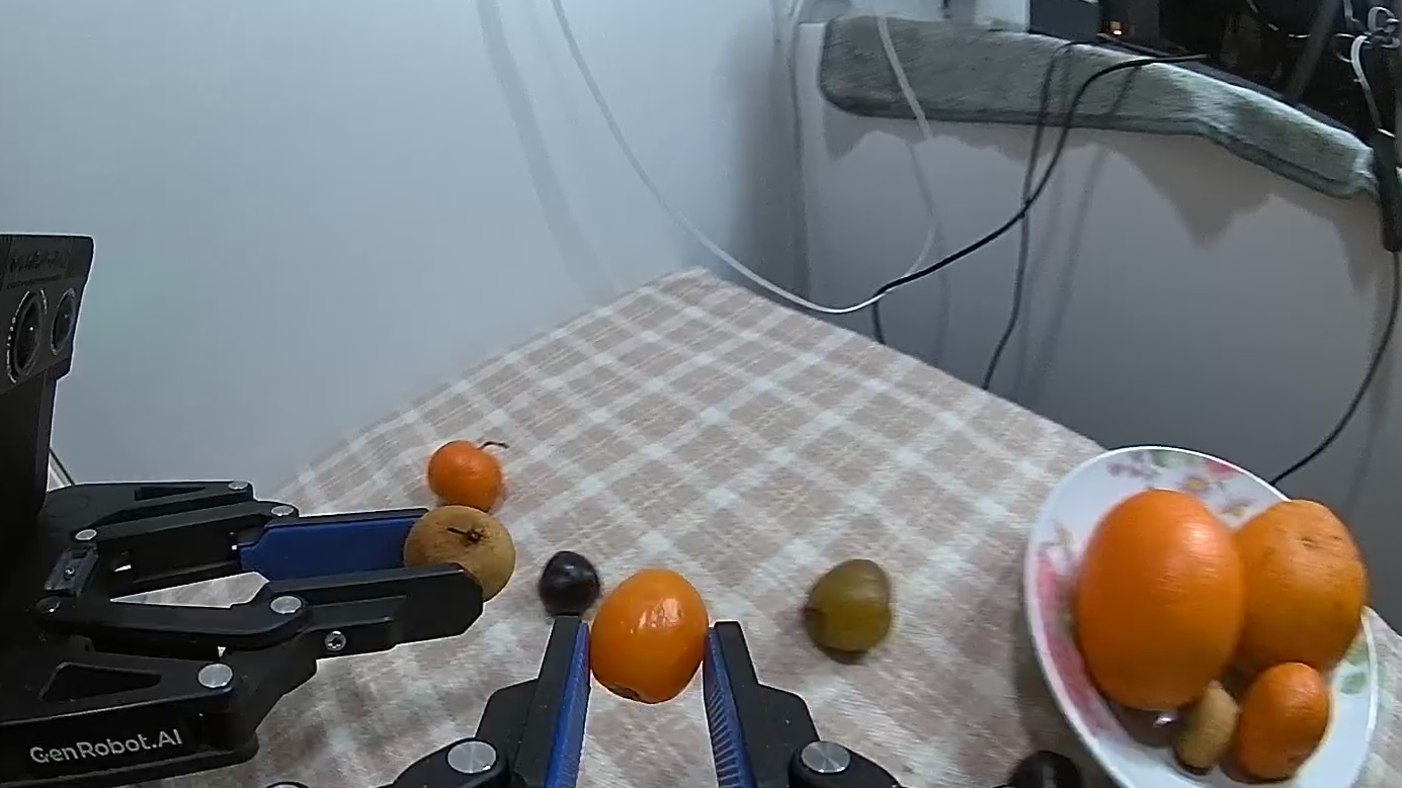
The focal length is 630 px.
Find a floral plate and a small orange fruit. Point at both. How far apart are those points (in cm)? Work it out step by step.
Floral plate: pixel (1100, 490), depth ~ 20.3 cm
Small orange fruit: pixel (648, 635), depth ~ 11.7 cm
Difference across the image ~ 18.8 cm
Depth difference = 20.3 - 11.7 = 8.6 cm
Distance = sqrt(difference across the image**2 + depth difference**2) = sqrt(18.8**2 + 8.6**2) = 20.7 cm
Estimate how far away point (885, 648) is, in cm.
20.7
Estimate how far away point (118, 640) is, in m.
0.09
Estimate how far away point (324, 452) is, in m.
0.37
